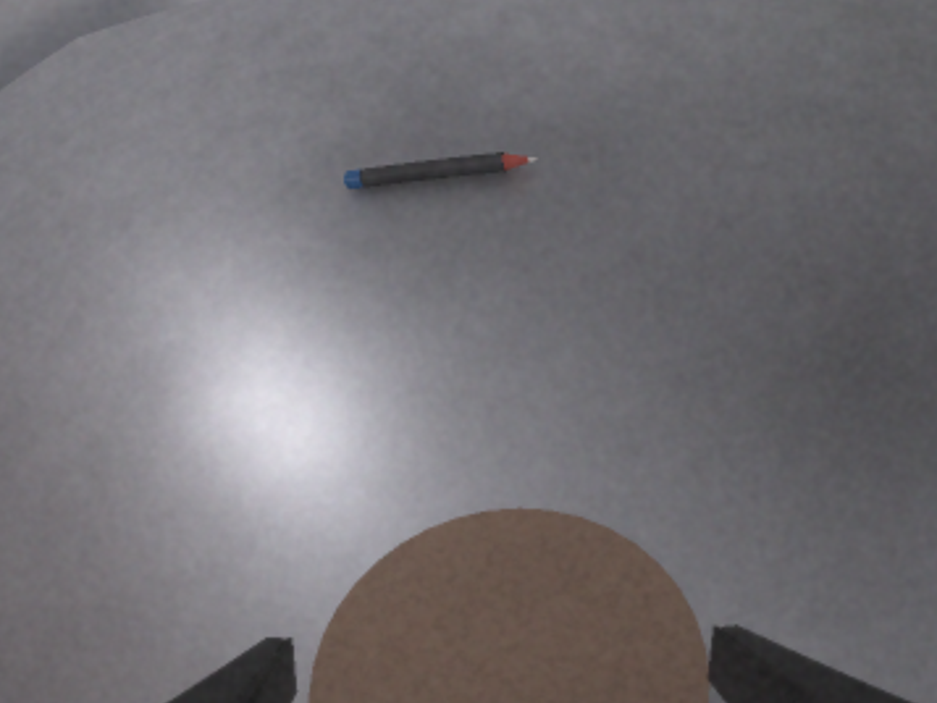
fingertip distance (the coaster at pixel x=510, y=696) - 1.1 inches.
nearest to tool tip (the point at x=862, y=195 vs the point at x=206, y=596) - The point at x=206, y=596.
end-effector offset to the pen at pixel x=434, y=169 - 0.8 inches to the left, then 6.2 inches up, then 7.5 inches forward.
